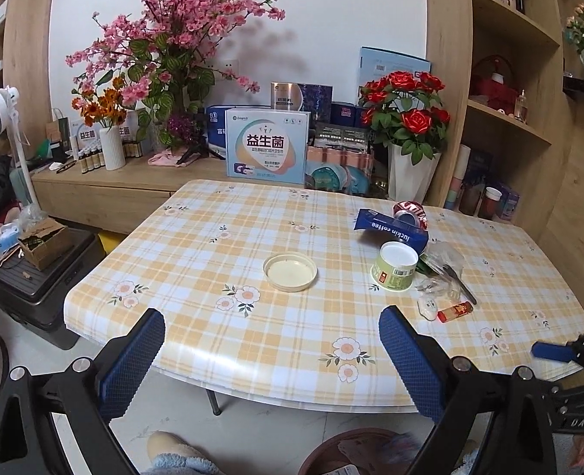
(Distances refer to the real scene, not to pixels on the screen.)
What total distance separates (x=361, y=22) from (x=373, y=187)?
0.671 metres

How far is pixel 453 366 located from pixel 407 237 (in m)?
0.420

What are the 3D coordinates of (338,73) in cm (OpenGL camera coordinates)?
(19.5, 64.1, -89.4)

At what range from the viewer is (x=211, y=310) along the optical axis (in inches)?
14.61

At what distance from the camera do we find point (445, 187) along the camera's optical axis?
0.712m

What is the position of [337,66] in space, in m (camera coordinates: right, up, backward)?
(0.192, 0.666, -0.878)

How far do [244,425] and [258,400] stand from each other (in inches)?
18.43

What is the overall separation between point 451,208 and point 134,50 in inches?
48.70

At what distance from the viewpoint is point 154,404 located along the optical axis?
612mm

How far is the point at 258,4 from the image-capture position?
2.172 feet

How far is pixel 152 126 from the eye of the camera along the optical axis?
989 millimetres

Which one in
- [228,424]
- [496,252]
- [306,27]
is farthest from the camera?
[306,27]

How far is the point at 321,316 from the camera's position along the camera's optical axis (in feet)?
1.257

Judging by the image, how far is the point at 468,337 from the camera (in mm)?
346

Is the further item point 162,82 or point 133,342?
point 162,82

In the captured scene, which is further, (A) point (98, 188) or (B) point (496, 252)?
(A) point (98, 188)

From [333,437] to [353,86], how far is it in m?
1.114

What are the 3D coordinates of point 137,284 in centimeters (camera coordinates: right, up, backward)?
(-26.2, -8.1, -39.4)

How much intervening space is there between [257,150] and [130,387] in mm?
837

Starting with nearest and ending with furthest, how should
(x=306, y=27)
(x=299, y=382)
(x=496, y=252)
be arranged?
1. (x=299, y=382)
2. (x=496, y=252)
3. (x=306, y=27)

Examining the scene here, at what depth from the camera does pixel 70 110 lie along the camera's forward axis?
1087 millimetres

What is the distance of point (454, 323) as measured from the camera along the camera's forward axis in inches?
14.66

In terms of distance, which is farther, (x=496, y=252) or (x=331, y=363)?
(x=496, y=252)
